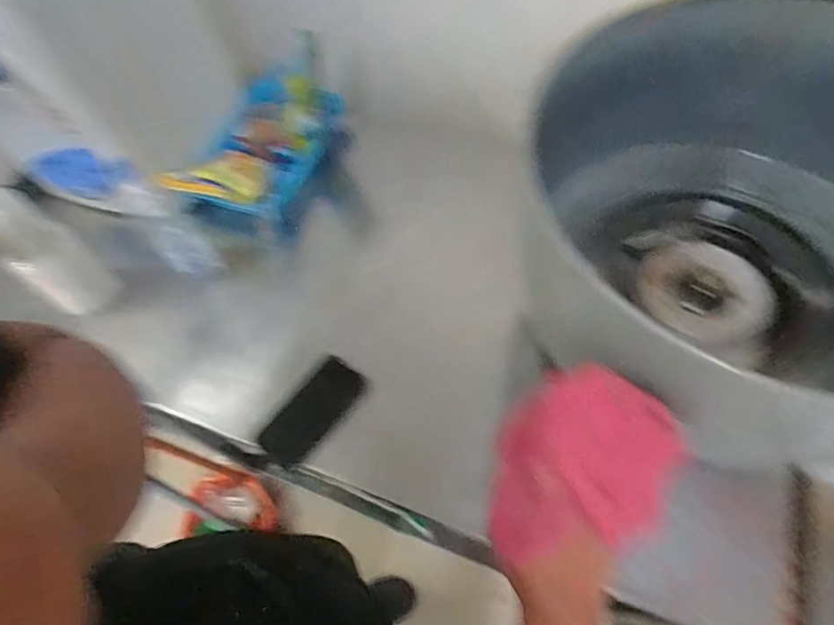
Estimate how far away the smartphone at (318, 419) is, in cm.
71.7
